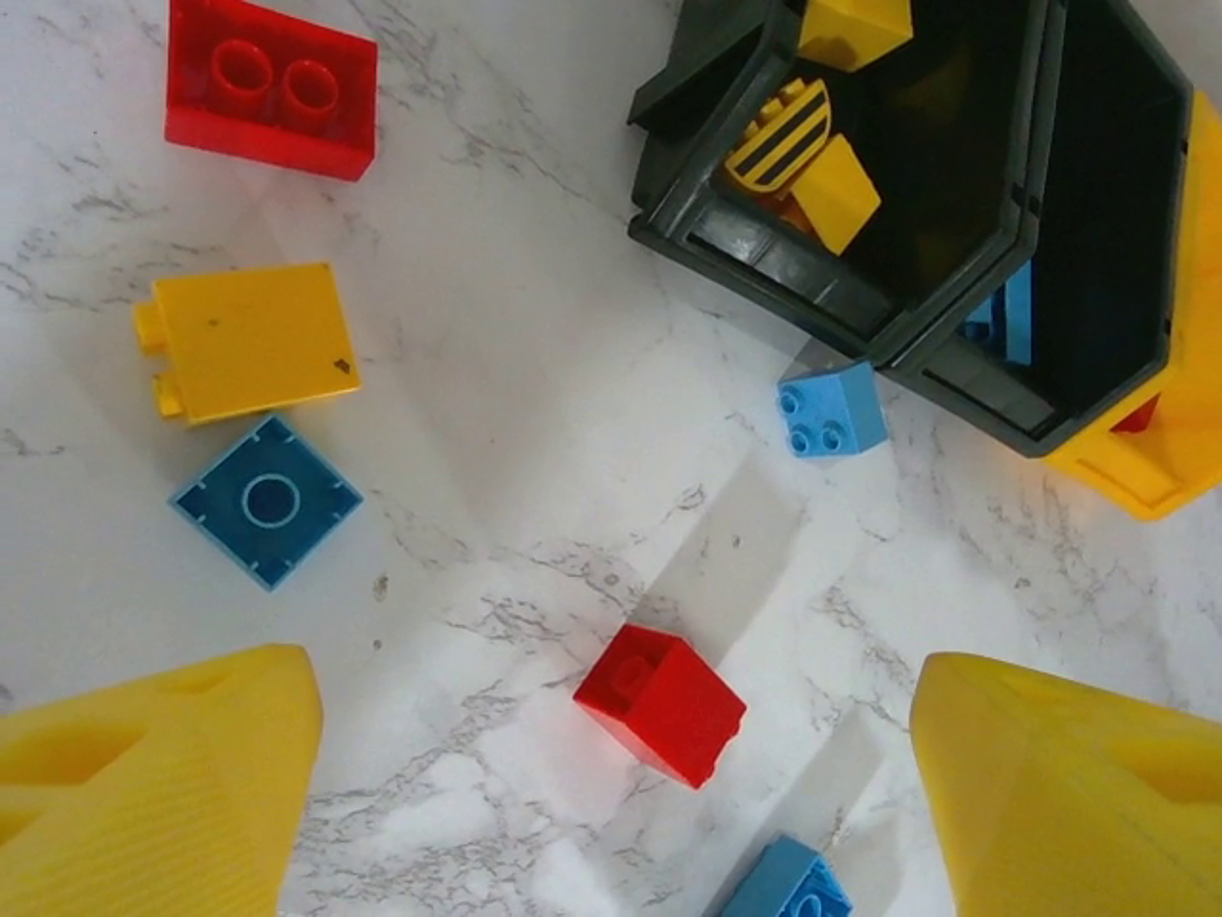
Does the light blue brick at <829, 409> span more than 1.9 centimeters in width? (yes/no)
Yes

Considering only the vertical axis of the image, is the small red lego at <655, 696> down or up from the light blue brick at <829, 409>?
Down

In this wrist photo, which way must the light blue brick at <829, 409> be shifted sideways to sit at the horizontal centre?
Left

